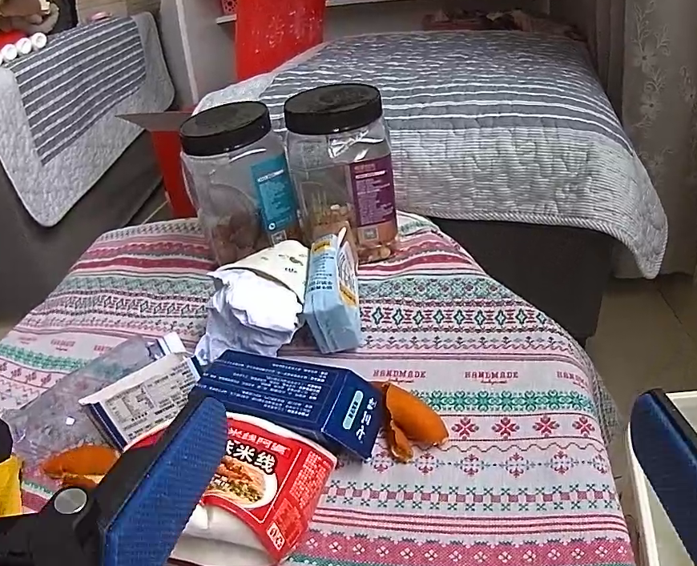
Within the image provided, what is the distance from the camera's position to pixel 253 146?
447mm

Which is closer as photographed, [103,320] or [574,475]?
[574,475]

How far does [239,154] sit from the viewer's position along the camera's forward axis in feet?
1.454

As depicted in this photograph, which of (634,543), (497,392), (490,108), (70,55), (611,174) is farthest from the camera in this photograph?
(70,55)

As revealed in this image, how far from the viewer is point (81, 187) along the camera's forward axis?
3.042ft

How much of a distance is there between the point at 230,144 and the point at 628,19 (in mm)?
548

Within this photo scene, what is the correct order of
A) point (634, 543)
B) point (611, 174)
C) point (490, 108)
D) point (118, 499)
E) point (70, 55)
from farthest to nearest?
point (70, 55) → point (490, 108) → point (611, 174) → point (634, 543) → point (118, 499)

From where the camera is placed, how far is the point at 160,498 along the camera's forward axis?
83 millimetres

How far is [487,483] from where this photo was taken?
0.294 meters

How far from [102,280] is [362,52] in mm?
543

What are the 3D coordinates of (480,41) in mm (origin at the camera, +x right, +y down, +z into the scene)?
(221, -428, 777)

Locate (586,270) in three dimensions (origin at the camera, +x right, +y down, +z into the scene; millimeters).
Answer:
(307, -14, 588)

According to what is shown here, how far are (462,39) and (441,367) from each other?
669 millimetres

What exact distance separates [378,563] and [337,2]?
1.266 m

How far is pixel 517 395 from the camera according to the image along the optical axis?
13.54 inches

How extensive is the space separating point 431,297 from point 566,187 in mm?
203

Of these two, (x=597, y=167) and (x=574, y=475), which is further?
(x=597, y=167)

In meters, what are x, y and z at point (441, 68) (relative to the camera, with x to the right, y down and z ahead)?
(0.121, -0.294, 0.623)

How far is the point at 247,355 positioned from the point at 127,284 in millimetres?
243

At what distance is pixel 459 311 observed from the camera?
1.398 ft

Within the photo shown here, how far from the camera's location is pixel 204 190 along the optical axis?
1.490 feet

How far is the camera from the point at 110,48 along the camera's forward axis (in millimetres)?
993
